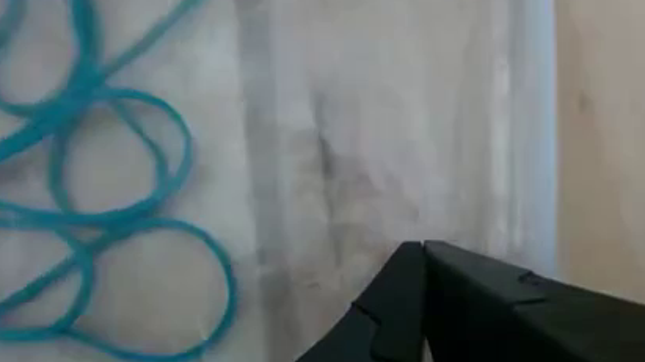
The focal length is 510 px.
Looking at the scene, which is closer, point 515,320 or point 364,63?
point 515,320

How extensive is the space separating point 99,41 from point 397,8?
7.1cm

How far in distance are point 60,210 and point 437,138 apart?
85 mm

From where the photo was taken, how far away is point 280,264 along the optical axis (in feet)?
0.368

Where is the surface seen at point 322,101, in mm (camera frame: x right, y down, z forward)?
(0, -19, 119)

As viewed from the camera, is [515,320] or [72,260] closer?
[515,320]

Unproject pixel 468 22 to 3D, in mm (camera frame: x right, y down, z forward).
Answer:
(38, -41, 126)

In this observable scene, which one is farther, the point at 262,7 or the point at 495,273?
the point at 262,7

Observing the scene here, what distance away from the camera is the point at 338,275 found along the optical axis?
11.1 cm

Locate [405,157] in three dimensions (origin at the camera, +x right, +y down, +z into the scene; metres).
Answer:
(0.019, -0.005, 0.116)

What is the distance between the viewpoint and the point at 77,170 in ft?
0.383

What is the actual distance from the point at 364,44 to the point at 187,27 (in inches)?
1.66

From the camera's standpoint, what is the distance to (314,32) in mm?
123

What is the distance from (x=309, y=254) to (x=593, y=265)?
6.6cm

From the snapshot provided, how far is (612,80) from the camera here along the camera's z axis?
123 mm

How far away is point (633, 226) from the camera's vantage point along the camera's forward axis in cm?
11.5

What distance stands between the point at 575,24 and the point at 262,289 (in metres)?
0.103

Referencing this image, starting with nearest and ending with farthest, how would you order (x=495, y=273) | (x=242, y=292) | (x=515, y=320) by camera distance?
(x=515, y=320)
(x=495, y=273)
(x=242, y=292)

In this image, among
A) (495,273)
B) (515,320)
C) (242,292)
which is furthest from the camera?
(242,292)

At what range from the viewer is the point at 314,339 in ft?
0.356

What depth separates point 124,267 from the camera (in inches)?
4.43

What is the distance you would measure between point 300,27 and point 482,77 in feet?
0.153

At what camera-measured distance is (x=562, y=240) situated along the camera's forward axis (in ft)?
0.375
